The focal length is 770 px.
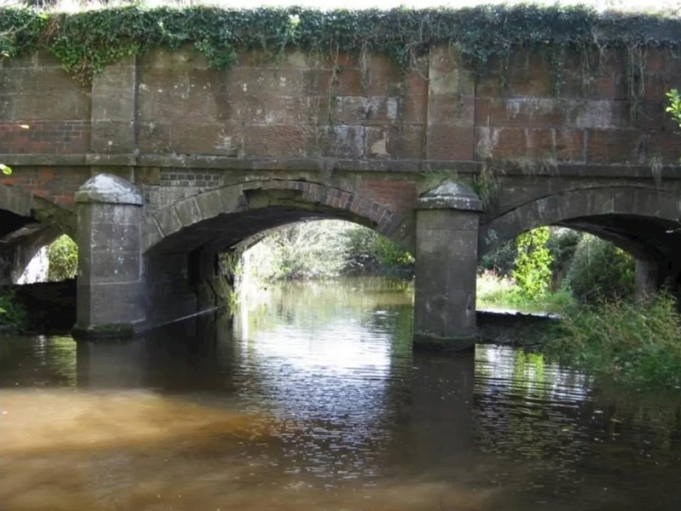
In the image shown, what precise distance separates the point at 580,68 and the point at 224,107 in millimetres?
4927

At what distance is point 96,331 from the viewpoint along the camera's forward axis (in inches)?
409

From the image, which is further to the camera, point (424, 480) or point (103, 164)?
point (103, 164)

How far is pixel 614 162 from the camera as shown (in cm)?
1045

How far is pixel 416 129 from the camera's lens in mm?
10571

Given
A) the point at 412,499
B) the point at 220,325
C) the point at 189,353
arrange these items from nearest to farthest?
the point at 412,499, the point at 189,353, the point at 220,325

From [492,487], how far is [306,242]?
1089 inches

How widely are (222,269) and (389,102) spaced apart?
7.86m

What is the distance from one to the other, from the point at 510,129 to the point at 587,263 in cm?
871

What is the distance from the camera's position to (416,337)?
33.5 ft

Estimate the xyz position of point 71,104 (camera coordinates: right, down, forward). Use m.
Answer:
(-3.83, -2.14, 10.95)

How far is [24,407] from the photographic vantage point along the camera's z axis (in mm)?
6585

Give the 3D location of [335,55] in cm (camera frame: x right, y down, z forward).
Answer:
(-7, -276, 1060)

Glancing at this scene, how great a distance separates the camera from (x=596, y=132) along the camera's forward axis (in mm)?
10486

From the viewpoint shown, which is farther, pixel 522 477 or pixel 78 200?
pixel 78 200

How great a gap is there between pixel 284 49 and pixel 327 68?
65cm

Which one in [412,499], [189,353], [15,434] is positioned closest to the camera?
[412,499]

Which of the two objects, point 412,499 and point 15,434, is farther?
point 15,434

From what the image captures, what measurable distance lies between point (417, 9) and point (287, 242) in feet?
65.4

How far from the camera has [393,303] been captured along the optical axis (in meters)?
19.2

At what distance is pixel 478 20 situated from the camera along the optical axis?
34.1ft

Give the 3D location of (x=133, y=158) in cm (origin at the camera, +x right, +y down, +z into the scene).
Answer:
(-288, -134, 1068)

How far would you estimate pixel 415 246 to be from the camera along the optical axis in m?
10.5
